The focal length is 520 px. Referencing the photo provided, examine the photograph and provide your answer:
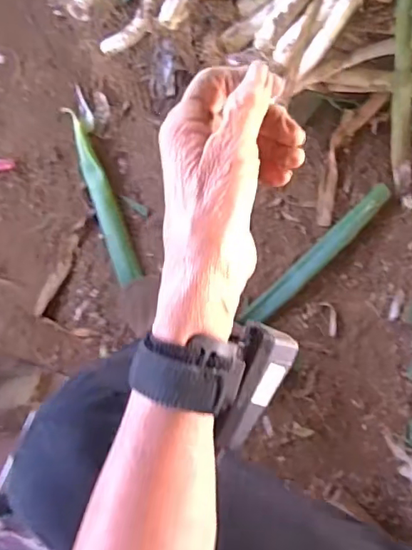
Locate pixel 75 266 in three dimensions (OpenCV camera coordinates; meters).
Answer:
(-0.173, -0.016, 0.792)

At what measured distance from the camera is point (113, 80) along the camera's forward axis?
2.534 feet

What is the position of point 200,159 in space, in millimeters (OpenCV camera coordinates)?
(0, -59, 263)

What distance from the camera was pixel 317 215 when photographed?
2.437 feet

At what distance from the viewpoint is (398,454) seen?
720mm

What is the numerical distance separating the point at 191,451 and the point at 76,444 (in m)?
0.08

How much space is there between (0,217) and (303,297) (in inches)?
17.55

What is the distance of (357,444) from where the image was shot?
0.74 meters

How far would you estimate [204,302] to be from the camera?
0.851 feet

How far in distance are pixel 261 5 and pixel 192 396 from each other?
0.55 m

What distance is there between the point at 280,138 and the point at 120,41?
475 mm

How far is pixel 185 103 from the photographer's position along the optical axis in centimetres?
28.2

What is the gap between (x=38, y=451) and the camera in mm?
323

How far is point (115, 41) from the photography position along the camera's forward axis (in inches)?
27.48

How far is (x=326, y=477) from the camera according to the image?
2.407 feet

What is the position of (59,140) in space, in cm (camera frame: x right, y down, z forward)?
(-19.7, -19.7, 78.7)
